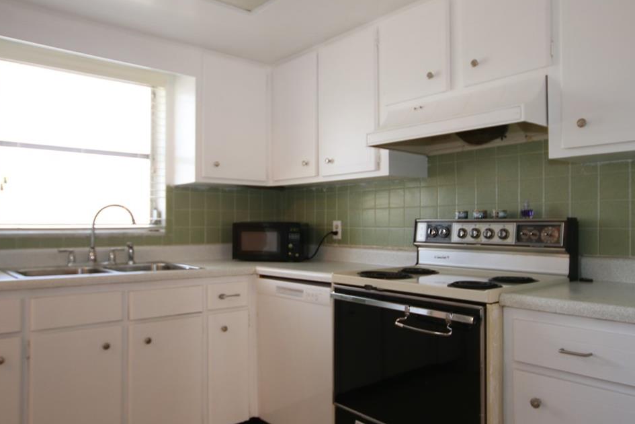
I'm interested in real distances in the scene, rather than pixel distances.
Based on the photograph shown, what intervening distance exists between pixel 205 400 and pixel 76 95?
1826mm

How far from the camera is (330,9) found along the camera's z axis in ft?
7.89

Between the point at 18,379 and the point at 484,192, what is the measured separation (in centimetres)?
217

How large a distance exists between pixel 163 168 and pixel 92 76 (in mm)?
657

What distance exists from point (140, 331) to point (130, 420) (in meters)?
0.40

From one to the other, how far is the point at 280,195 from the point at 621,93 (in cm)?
239

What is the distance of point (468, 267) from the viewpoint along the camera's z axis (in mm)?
2323

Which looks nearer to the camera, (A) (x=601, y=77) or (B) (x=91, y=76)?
(A) (x=601, y=77)

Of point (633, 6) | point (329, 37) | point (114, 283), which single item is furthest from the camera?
point (329, 37)

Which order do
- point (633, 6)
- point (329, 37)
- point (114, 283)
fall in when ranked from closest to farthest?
point (633, 6) → point (114, 283) → point (329, 37)

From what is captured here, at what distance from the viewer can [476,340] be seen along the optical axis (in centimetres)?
160

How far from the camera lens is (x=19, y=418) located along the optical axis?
2.01 m

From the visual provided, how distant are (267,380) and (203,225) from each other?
3.66ft

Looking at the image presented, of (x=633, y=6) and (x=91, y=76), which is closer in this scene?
(x=633, y=6)

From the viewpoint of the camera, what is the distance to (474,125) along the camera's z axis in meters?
1.88

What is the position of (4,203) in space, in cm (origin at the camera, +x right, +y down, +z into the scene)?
(-162, -4, 258)

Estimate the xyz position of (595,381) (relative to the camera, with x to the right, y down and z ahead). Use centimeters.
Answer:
(80, 49, 141)

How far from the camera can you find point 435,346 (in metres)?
1.71

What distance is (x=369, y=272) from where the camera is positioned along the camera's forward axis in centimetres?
219

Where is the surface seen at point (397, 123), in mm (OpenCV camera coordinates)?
(357, -394, 2198)

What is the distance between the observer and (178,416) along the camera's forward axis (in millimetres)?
2419

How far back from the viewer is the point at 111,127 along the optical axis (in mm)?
2963

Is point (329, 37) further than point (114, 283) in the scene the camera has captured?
Yes
